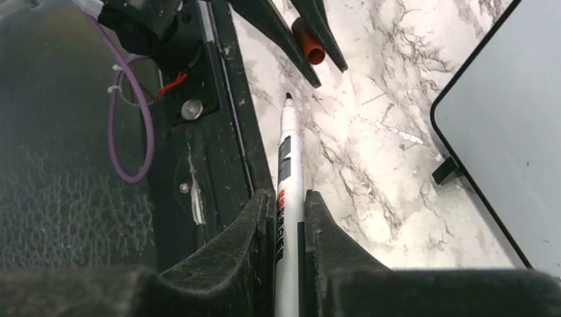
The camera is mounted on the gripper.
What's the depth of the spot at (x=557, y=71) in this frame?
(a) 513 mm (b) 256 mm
b

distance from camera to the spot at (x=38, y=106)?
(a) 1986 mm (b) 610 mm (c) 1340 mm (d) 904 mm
b

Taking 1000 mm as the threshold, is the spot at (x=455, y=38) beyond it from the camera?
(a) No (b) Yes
a

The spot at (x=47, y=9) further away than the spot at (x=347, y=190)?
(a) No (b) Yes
b

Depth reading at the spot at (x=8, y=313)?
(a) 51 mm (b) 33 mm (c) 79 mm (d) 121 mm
b

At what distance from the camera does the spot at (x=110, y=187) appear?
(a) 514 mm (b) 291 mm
a

